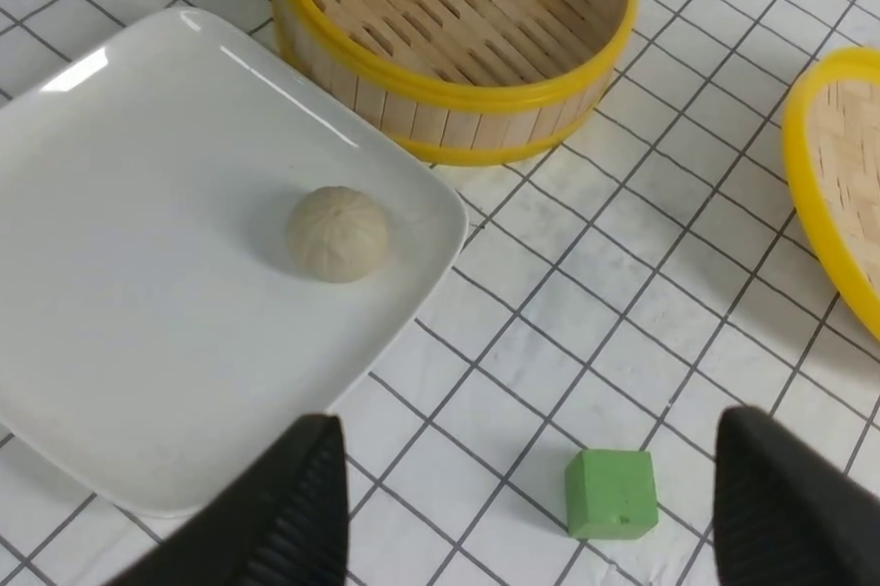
<question>The green cube located at [613, 502] from the plate located at [67, 250], distance?</question>
<answer>11.7 inches</answer>
<question>What's the range from the camera to the green cube?</question>
<answer>16.4 inches</answer>
<question>will need to grip the green cube, how wide is it</question>
<answer>1.7 inches</answer>
<question>Could you estimate how far the plate located at [67, 250] is from the camera?</question>
<answer>18.2 inches</answer>
